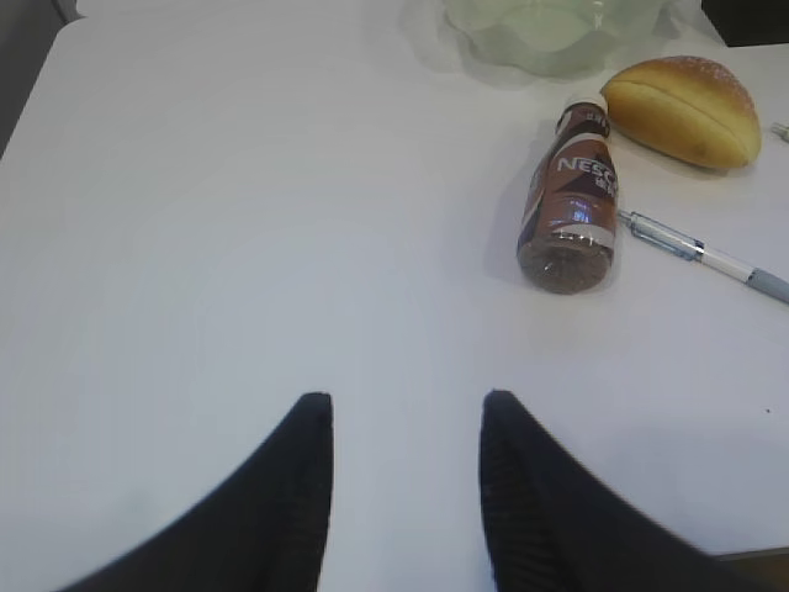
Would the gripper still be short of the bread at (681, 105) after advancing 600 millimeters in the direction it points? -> no
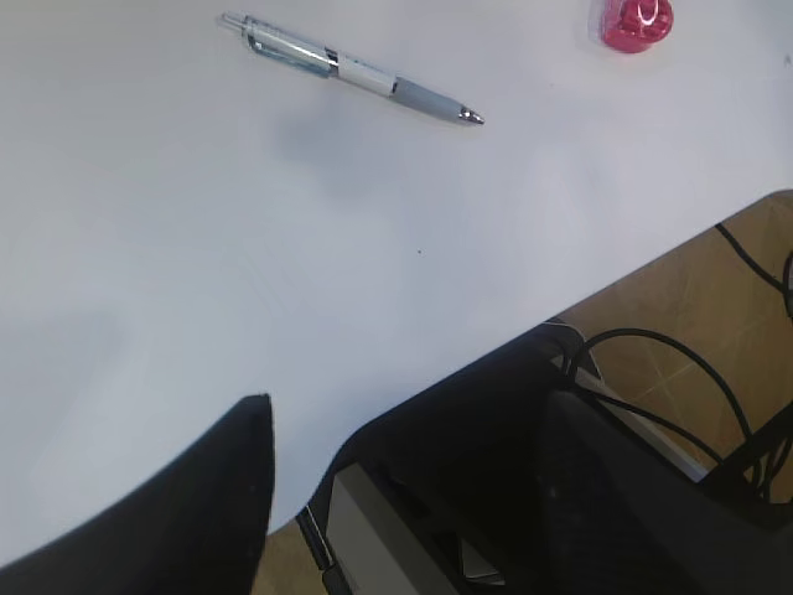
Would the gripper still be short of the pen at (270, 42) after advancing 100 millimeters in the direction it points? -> yes
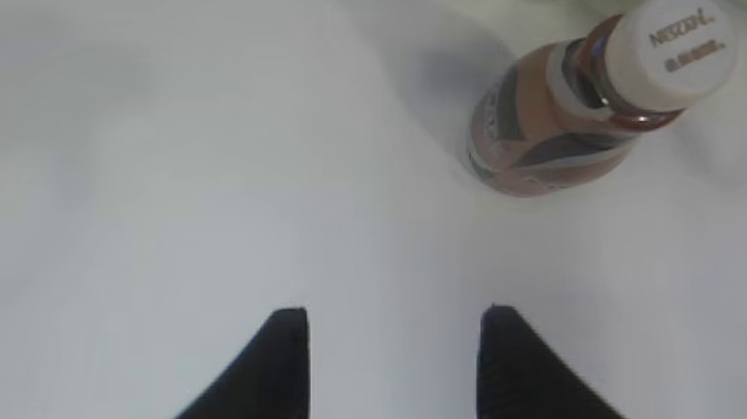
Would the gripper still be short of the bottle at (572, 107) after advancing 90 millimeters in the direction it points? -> yes
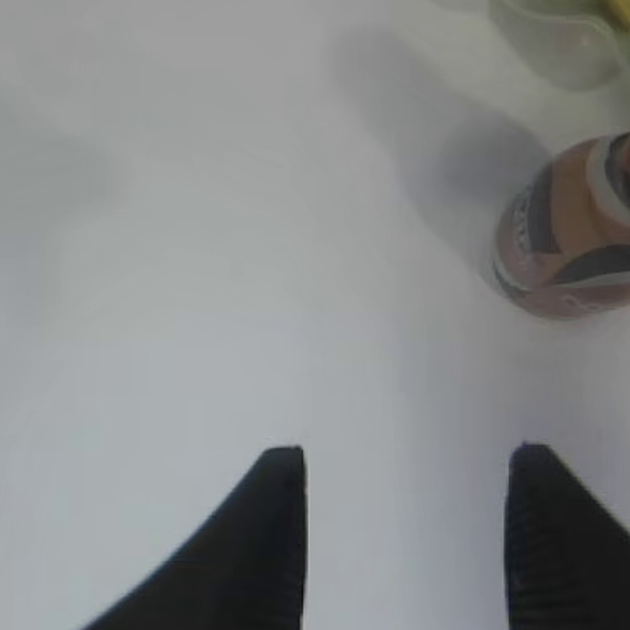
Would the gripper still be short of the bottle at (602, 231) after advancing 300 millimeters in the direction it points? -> no
